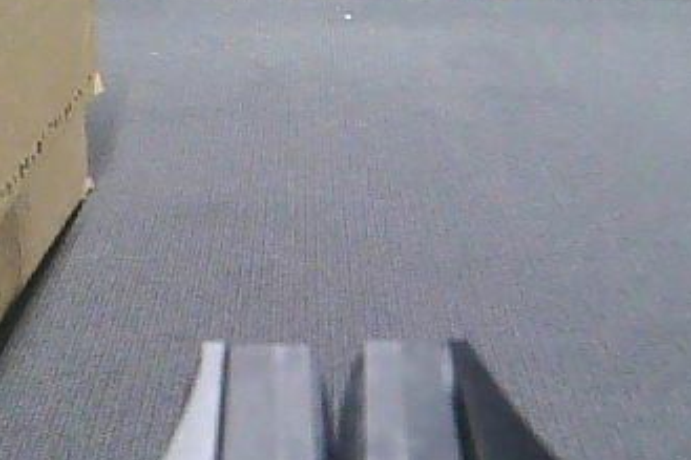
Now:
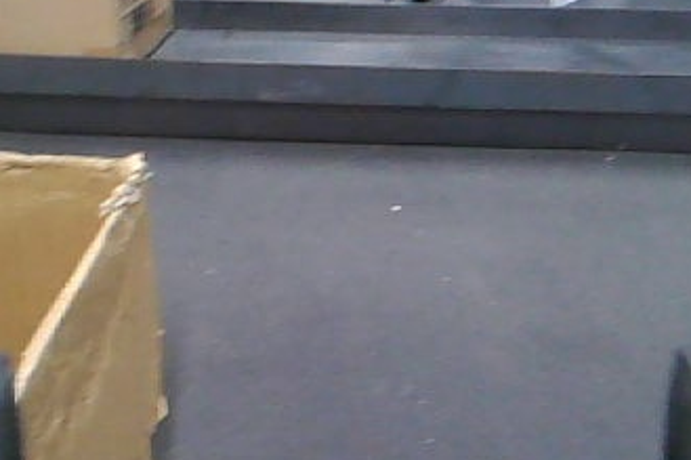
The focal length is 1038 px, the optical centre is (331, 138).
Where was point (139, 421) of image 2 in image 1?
[69, 58]
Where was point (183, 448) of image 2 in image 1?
[122, 163]
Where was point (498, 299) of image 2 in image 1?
[453, 70]
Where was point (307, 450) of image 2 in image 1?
[254, 161]
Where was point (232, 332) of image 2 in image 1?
[176, 93]
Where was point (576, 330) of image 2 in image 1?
[533, 88]
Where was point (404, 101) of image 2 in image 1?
out of view
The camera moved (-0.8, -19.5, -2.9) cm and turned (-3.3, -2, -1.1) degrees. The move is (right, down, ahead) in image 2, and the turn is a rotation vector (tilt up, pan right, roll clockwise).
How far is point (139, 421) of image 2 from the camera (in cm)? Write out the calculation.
Match in image 1: (69, 58)
Lens distortion: small
Corrected for the turn = (69, 58) rotated by (3.3, 2, 1.1) degrees = (108, -6)
Parallax in y = -6 − 421 = -427 px
Pixels from centre = -6 − 138 = -144 px
Depth = (focal length × move down − pixels from centre × move ahead) ÷ parallax = (1038 × (-19.5) − (-144) × (-2.9)) ÷ (-427) = (-20241 − 417.6) ÷ (-427) = -20658.6 ÷ (-427) = 48.4 cm
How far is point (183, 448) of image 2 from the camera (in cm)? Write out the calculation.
Match in image 1: (122, 163)
Lens distortion: small
Corrected for the turn = (122, 163) rotated by (3.3, 2, 1.1) degrees = (160, 100)
Parallax in y = 100 − 448 = -348 px
Pixels from centre = 100 − 138 = -38 px
Depth = (focal length × move down − pixels from centre × move ahead) ÷ parallax = (1038 × (-19.5) − (-38) × (-2.9)) ÷ (-348) = (-20241 − 110.2) ÷ (-348) = -20351.2 ÷ (-348) = 58.5 cm
